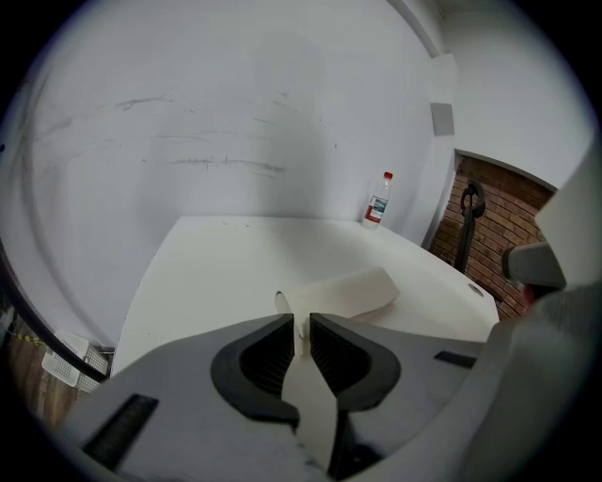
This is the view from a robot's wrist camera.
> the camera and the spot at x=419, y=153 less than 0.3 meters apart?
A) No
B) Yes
A
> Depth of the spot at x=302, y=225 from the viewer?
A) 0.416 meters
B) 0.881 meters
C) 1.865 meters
A
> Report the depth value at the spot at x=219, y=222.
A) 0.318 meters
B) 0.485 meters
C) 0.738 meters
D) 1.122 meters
A
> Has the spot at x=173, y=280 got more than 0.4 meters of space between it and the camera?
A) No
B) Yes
A
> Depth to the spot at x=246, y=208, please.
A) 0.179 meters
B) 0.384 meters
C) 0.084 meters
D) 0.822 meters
B
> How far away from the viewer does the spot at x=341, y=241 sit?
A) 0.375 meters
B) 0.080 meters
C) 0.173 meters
A
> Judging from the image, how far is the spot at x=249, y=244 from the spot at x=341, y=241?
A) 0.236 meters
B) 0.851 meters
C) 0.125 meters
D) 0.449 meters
A
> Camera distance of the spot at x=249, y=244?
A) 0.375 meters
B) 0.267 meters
B
